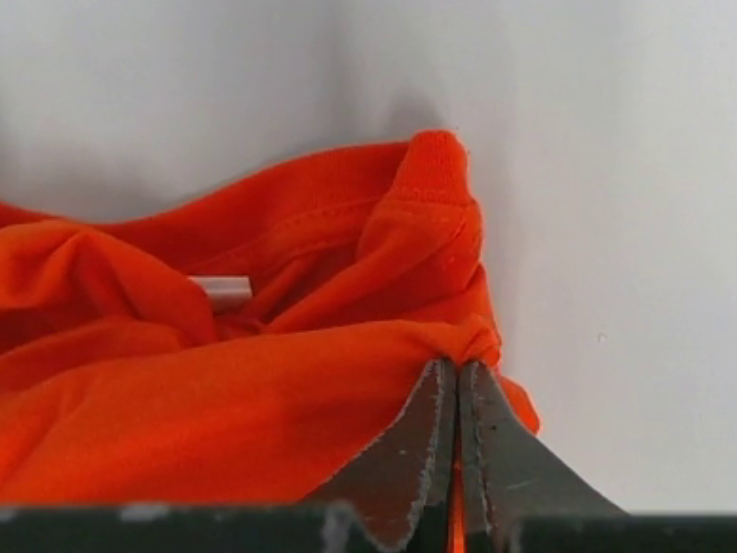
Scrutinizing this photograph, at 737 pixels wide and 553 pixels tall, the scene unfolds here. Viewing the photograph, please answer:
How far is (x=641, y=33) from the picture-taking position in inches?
8.32

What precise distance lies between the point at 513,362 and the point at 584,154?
7.0 cm

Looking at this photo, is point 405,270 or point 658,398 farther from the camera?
point 658,398

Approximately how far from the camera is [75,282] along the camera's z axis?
213 millimetres

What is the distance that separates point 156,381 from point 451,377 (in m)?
0.077

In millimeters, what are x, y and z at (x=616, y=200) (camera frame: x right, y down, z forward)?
(76, -24, 225)

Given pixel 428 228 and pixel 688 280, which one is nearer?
pixel 428 228

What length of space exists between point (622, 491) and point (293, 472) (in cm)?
13.7

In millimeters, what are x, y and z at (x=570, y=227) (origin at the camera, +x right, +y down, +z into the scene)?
(63, -16, 229)

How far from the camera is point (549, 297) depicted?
23.6 centimetres

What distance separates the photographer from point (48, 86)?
0.772ft

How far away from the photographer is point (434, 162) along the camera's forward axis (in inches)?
8.09

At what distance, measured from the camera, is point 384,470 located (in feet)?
0.297

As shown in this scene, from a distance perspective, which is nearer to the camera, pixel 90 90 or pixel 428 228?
pixel 428 228

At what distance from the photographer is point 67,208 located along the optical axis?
0.246 m

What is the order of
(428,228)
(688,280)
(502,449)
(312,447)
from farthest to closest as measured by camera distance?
1. (688,280)
2. (428,228)
3. (312,447)
4. (502,449)

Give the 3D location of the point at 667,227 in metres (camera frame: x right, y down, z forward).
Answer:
(0.093, -0.016, 0.226)

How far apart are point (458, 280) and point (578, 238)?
0.048 metres

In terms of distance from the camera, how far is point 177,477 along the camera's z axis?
175 mm

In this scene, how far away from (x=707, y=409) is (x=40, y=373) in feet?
0.664

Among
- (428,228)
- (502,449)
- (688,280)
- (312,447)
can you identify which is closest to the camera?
(502,449)

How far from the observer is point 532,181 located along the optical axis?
22.6cm

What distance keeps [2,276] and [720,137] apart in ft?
0.667
